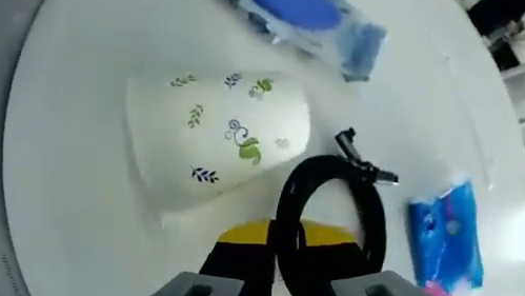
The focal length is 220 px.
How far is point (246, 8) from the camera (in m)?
0.168
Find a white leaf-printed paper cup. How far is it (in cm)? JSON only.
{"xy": [241, 134], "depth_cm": 8.9}
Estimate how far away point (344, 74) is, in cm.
18.5
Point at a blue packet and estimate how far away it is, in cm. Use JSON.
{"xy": [442, 223], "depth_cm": 15.5}
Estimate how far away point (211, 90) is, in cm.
8.7
